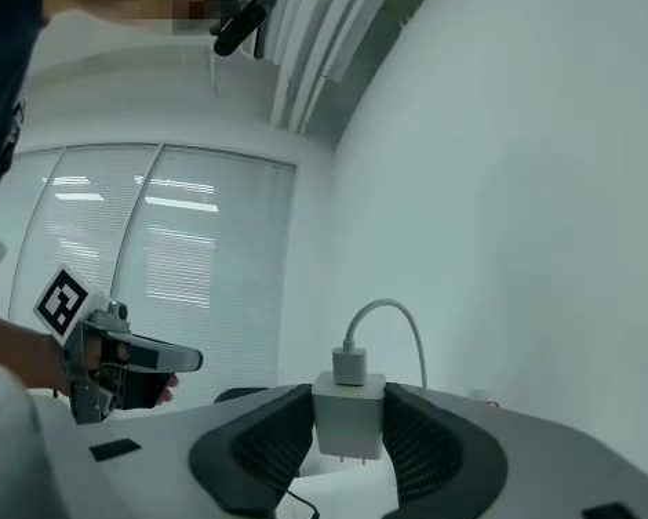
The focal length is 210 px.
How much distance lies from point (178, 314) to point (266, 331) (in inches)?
22.15

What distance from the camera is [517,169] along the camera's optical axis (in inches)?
10.31

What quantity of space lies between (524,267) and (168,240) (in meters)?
1.691

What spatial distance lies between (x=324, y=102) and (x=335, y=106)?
0.147 m

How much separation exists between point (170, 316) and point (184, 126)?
61.51 inches

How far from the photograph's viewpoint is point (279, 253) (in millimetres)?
1446

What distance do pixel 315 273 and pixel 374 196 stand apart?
0.748m

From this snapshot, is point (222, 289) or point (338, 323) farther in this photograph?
point (222, 289)

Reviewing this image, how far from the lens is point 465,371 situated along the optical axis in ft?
0.967

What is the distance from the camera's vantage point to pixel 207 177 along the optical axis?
4.821 ft

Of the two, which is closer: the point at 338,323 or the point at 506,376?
the point at 506,376

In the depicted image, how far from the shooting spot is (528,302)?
216 millimetres

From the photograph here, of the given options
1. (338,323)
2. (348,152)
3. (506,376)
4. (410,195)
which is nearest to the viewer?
(506,376)

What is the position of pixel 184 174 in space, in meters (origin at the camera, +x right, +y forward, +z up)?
(-1.063, 1.424, 0.652)

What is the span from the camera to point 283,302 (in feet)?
4.363

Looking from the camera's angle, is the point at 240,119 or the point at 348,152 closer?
the point at 348,152

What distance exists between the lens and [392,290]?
59.9cm

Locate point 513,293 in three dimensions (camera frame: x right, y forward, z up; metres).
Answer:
(0.294, 0.244, -0.046)

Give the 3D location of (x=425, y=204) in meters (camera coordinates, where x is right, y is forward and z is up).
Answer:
(0.268, 0.516, 0.152)

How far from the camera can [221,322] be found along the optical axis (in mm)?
1203

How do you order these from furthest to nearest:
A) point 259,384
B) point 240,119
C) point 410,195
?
1. point 240,119
2. point 259,384
3. point 410,195

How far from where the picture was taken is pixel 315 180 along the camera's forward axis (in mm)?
1704

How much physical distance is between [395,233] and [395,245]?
1.47 inches
